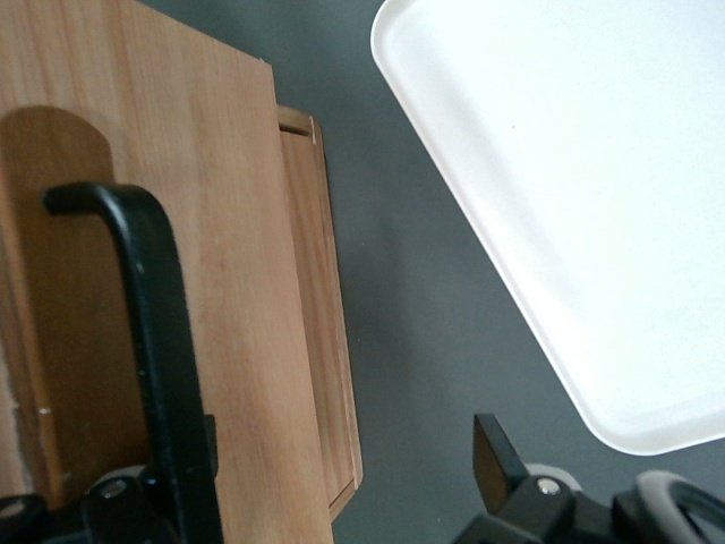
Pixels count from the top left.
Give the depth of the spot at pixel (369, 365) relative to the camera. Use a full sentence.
The distance between the lens and the spot at pixel (369, 365) is 40.2cm.

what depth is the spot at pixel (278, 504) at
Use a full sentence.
From the viewpoint of this photo, the spot at pixel (278, 504) is 20.0cm away.

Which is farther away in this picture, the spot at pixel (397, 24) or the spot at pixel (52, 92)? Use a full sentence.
For the spot at pixel (397, 24) versus the spot at pixel (52, 92), the deeper object is the spot at pixel (397, 24).

